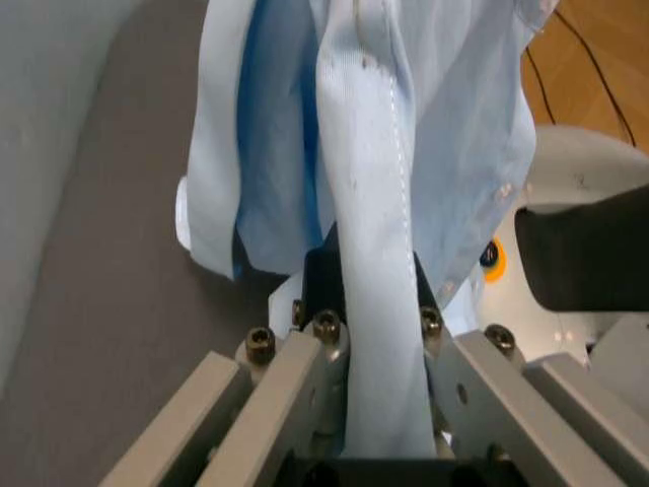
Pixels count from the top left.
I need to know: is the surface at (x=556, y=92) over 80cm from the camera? Yes
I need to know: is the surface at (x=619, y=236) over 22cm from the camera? Yes
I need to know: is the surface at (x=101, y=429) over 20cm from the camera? Yes
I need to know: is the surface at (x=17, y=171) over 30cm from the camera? Yes
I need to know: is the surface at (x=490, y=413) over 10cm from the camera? No
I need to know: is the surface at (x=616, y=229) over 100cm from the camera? No
